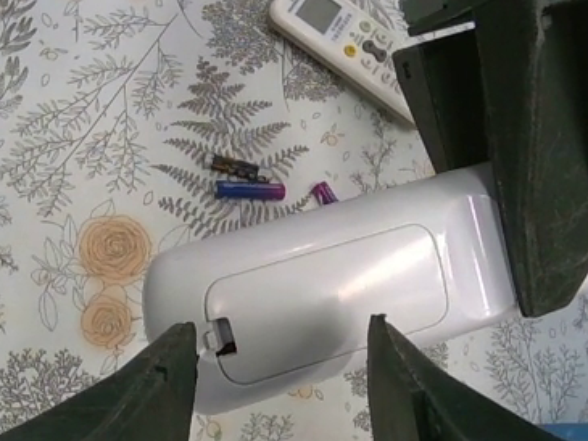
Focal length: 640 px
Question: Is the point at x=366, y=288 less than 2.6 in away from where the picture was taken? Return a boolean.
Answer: false

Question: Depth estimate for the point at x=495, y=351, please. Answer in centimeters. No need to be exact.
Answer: 42

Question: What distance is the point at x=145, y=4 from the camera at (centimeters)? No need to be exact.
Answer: 40

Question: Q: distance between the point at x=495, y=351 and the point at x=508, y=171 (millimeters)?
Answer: 292

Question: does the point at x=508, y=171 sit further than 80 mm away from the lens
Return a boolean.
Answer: true

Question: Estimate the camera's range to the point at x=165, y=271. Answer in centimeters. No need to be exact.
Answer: 16

